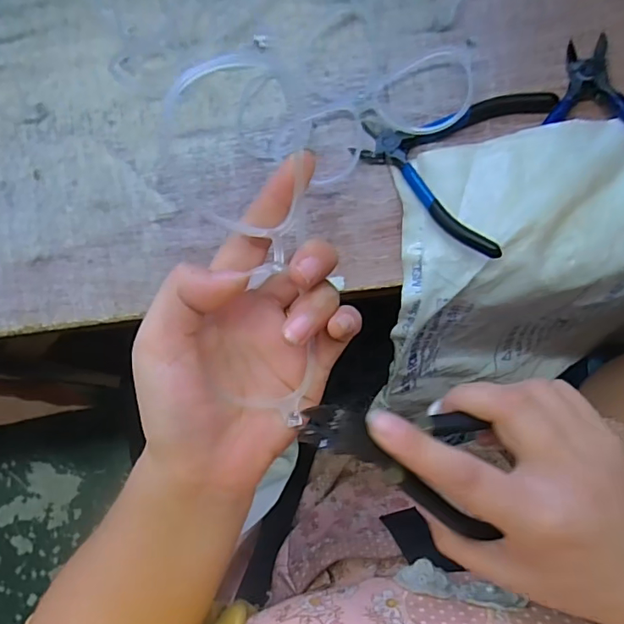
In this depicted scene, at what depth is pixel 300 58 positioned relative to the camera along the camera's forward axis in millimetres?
381

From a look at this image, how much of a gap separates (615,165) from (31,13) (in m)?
0.431

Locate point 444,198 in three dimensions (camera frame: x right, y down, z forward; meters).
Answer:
(0.085, -0.067, 0.332)

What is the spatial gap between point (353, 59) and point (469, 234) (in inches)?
6.08

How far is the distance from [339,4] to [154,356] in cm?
30.5

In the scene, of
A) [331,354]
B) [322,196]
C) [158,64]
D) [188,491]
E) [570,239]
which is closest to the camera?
[188,491]

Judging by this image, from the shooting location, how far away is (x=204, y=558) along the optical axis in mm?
230

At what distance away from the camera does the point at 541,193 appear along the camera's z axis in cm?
31.6

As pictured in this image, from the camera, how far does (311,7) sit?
391 millimetres

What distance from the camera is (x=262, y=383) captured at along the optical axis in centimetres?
22.4

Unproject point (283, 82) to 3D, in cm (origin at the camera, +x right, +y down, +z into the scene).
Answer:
(-1.8, -15.2, 37.9)

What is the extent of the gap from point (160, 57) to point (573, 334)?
461 millimetres

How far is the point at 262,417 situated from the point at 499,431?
0.333 ft

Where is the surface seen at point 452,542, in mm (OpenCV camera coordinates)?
(66, 109, 217)

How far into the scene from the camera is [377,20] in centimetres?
37.7

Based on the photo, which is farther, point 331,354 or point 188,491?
point 331,354

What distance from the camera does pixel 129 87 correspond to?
397 millimetres

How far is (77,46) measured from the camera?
416 millimetres

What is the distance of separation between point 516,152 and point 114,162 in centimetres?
27.5

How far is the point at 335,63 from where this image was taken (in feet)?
1.236

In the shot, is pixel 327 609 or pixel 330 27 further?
pixel 330 27

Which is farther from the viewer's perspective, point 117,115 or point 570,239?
point 117,115

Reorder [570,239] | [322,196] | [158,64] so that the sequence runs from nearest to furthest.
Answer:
[570,239]
[322,196]
[158,64]
